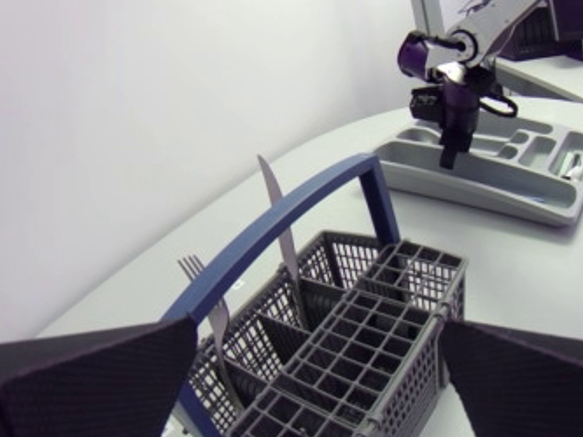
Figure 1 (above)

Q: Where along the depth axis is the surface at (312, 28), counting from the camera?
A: approximately 939 millimetres
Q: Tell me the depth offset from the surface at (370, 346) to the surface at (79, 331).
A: approximately 309 millimetres
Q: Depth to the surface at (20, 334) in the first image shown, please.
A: approximately 567 millimetres
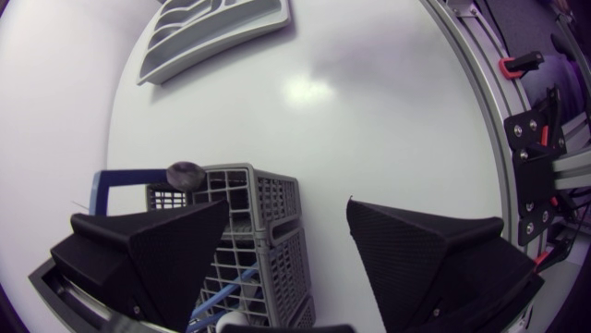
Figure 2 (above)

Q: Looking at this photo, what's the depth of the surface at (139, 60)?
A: approximately 499 millimetres
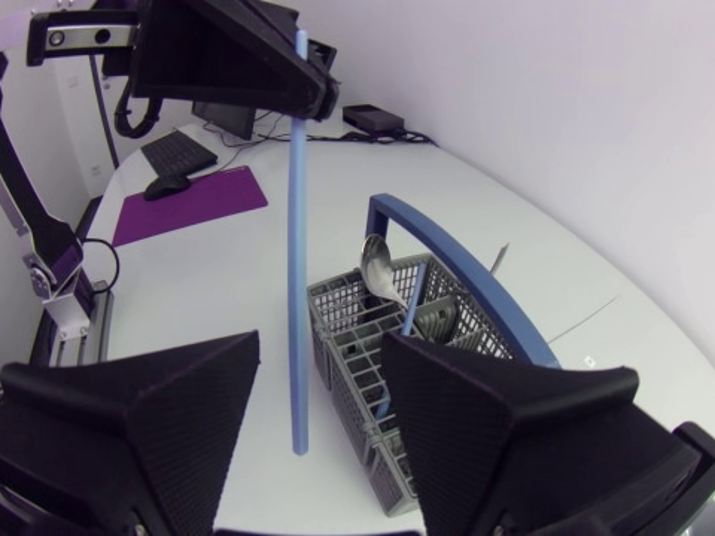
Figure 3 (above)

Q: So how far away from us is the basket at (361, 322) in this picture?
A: approximately 300 millimetres
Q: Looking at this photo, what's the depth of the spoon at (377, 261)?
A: approximately 285 millimetres
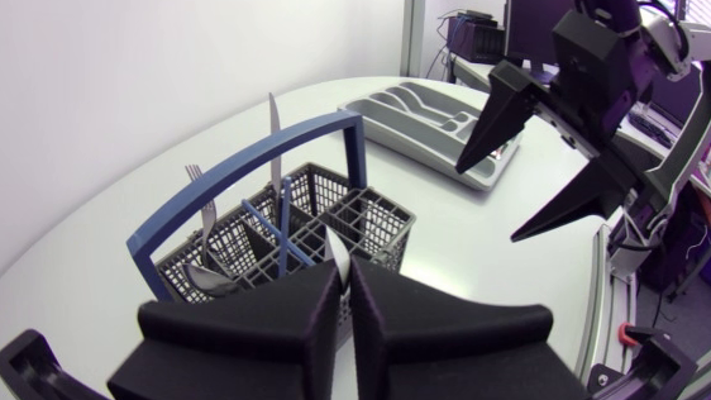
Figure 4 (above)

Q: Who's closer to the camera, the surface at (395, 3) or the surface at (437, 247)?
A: the surface at (437, 247)
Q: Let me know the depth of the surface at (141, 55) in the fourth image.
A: approximately 439 millimetres
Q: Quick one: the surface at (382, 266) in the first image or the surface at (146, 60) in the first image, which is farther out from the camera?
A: the surface at (146, 60) in the first image
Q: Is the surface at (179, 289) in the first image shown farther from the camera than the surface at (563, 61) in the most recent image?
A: yes
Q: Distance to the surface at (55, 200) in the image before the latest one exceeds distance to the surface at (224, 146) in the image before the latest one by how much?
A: approximately 597 millimetres
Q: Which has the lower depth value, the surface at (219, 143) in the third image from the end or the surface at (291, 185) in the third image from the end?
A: the surface at (291, 185) in the third image from the end
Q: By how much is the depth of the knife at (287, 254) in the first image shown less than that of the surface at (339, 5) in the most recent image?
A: 503 millimetres
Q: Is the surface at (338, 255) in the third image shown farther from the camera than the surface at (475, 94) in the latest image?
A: no
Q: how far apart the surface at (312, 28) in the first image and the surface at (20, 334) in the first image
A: approximately 952 millimetres
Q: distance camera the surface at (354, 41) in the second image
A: approximately 265 millimetres
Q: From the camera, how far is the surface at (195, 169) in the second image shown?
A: approximately 156 millimetres
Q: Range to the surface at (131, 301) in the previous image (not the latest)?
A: approximately 454 millimetres
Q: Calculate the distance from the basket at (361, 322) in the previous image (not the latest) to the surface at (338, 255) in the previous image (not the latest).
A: approximately 267 millimetres
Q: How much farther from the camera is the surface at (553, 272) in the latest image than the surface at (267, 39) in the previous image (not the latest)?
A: 268 millimetres
